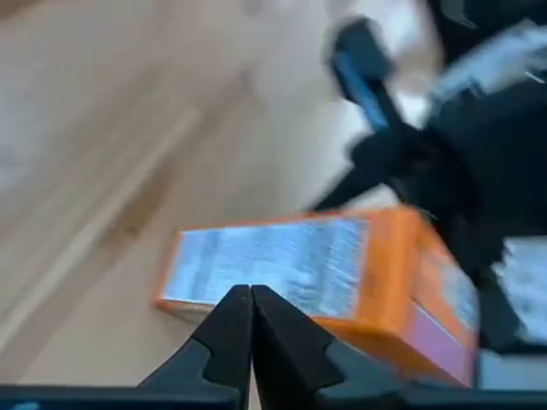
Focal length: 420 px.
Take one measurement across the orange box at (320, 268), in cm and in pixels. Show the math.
True size ≈ 13.4 cm
Opposite edges: (180, 232), (476, 309)
Size in pixels = √((476 − 180)² + (309 − 232)²) = 306 px
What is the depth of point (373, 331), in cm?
11.8
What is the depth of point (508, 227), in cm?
18.4
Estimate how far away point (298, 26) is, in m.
0.322
